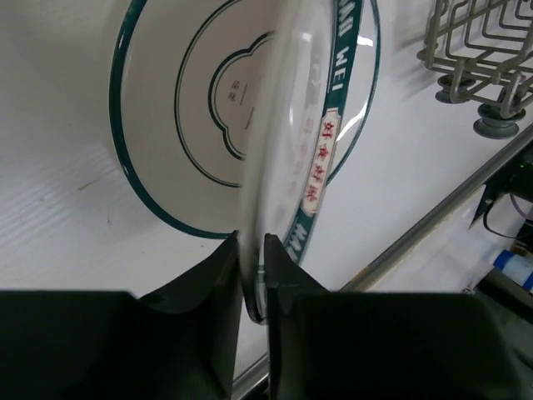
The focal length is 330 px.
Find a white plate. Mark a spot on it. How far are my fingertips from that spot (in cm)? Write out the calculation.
Where the fingertips would meet: at (253, 239), depth ≈ 14.9 cm
White plate: at (189, 57), depth ≈ 16.0 cm
Forward = object depth - fingertip depth = 16.0 - 14.9 = 1.1 cm
Right of the fingertips ≈ -3.2 cm
Down from the fingertips ≈ -8.8 cm
Total distance = sqrt(forward^2 + right^2 + down^2) = sqrt(1.1^2 + (-3.2)^2 + (-8.8)^2) = 9.4 cm
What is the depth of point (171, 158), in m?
0.185
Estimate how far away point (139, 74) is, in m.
0.154
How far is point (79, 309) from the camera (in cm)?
3.3
